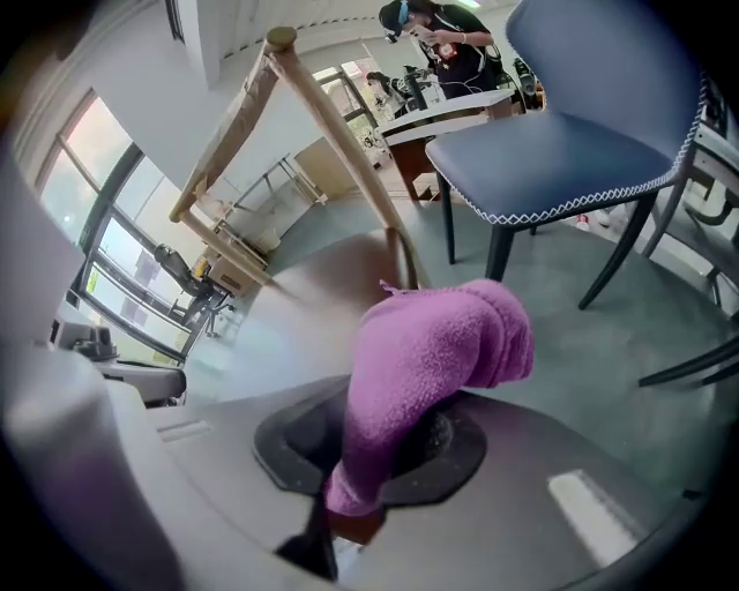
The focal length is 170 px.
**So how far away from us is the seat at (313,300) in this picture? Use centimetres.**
22.5 cm

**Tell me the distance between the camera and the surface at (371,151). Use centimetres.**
258.3 cm

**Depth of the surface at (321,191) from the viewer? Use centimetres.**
237.8 cm

